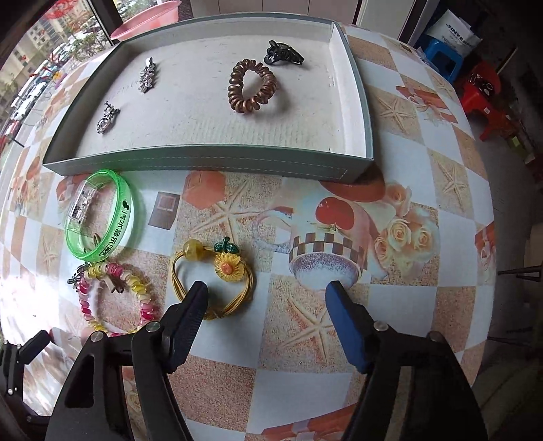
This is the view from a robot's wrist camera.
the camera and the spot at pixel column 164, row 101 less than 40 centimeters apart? yes
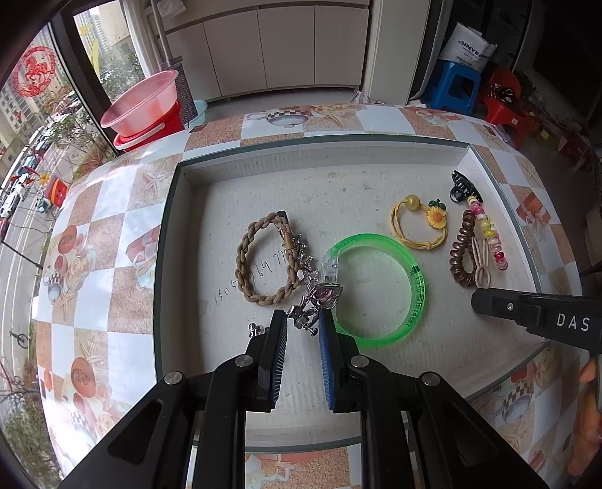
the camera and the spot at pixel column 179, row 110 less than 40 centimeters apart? no
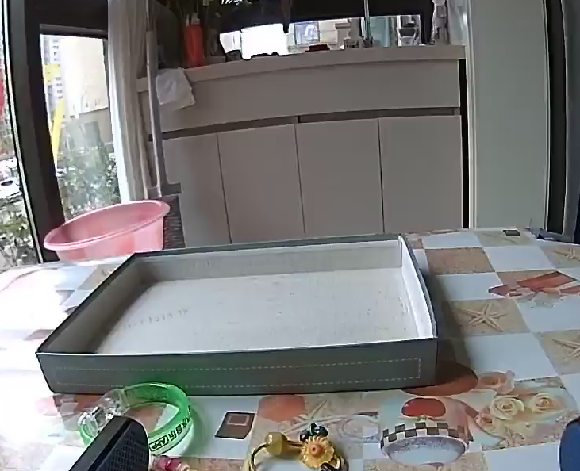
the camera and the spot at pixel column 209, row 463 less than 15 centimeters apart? no
